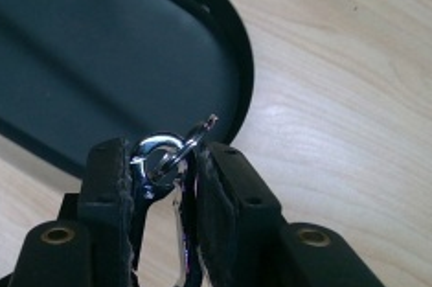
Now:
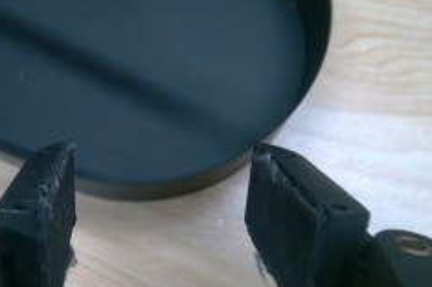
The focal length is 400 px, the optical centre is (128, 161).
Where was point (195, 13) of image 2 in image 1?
[173, 68]
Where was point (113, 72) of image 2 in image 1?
[112, 102]
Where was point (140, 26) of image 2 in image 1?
[135, 71]
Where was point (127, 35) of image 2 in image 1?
[125, 76]
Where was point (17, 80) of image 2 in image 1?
[46, 95]
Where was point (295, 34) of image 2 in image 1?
[234, 96]
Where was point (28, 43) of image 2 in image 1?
[55, 68]
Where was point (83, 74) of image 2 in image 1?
[92, 100]
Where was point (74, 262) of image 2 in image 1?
hidden
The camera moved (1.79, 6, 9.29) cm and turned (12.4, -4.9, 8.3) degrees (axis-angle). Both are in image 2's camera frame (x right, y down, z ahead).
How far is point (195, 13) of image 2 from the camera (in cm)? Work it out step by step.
Same point in image 1: (173, 68)
Lens distortion: small
Corrected for the turn = (173, 68) rotated by (-12.4, 4.9, -8.3) degrees = (199, 148)
Disparity in y = 148 - 13 = 135 px
Pixels from centre = 148 - 161 = -13 px
Depth = (focal length × move down - pixels from centre × move ahead) / disparity = (400 × 6 - (-13) × 9.29) / 135 = (2400 - (-120.77)) / 135 = 2520.77 / 135 = 18.7 cm
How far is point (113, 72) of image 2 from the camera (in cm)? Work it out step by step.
Same point in image 1: (112, 102)
Lens distortion: small
Corrected for the turn = (112, 102) rotated by (-12.4, 4.9, -8.3) degrees = (144, 189)
Disparity in y = 189 - 72 = 117 px
Pixels from centre = 189 - 161 = 28 px
Depth = (focal length × move down - pixels from centre × move ahead) / disparity = (400 × 6 - 28 × 9.29) / 117 = (2400 - 260.12) / 117 = 2139.88 / 117 = 18.3 cm
